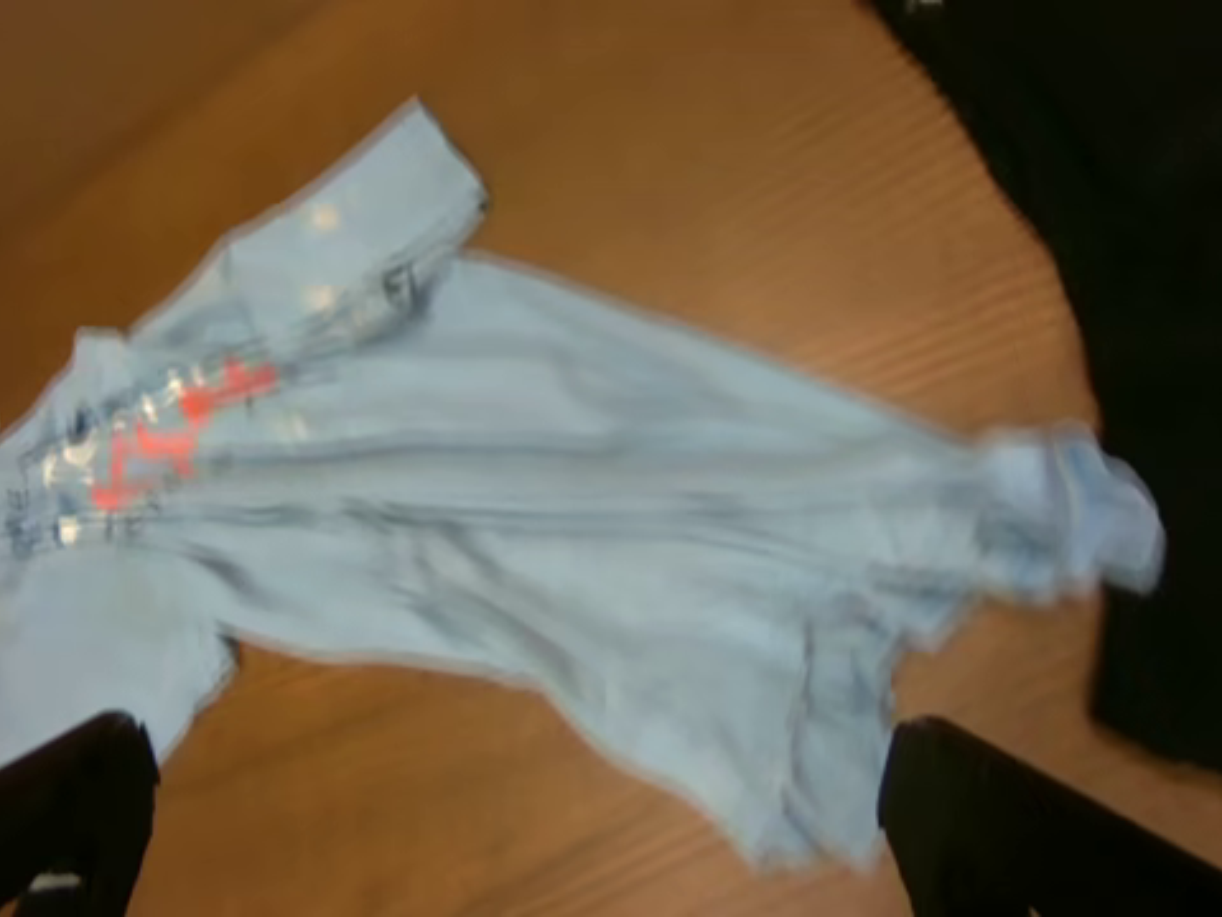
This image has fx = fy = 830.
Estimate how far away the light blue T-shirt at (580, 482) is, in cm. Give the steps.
True size ≈ 66.8 cm
Endpoints: (31, 413), (1160, 555)
Size in the image = √((1160 - 31)² + (555 - 413)²) = 1138 px
Depth = focal length × true size / size in the image = 830 × 66.8 / 1138 = 48.7 cm
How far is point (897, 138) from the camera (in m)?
0.406
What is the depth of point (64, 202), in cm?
62.2
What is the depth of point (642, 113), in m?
0.459
